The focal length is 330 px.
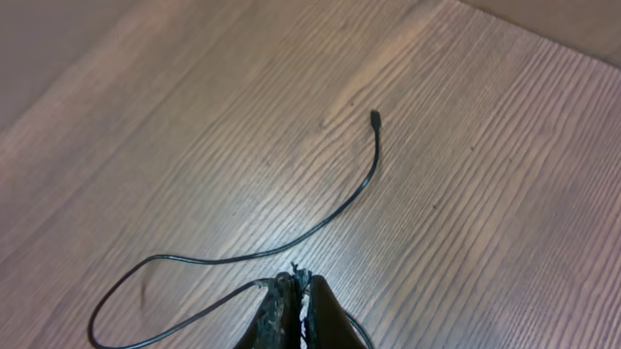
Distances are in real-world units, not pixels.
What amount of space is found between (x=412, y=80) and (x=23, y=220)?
0.529 m

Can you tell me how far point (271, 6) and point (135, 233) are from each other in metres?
0.364

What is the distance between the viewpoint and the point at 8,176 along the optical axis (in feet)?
1.443

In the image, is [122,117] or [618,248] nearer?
[618,248]

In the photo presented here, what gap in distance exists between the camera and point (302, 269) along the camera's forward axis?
0.354 meters

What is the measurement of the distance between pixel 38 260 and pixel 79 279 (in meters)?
0.065

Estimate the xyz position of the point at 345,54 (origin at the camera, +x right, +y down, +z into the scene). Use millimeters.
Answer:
(47, -161, 439)

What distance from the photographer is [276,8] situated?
476 millimetres

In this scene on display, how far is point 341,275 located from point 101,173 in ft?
1.088

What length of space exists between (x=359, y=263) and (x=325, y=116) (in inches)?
7.18

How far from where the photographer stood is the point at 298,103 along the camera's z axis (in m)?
0.424

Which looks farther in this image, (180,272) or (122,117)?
(122,117)

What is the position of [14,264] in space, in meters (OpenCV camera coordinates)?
(-0.364, 0.111, 0.400)

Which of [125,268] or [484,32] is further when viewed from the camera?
[484,32]

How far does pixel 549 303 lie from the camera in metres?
0.325

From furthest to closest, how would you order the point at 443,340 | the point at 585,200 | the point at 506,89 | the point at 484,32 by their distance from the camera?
1. the point at 484,32
2. the point at 506,89
3. the point at 585,200
4. the point at 443,340

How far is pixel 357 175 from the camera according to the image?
1.270 ft

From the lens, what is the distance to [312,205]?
0.382 m

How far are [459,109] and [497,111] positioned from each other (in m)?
0.044

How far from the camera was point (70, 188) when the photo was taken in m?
0.424

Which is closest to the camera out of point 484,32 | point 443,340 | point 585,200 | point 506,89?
point 443,340

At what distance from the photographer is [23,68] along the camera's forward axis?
0.443 m

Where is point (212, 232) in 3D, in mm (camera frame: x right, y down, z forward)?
(-115, 68, 385)
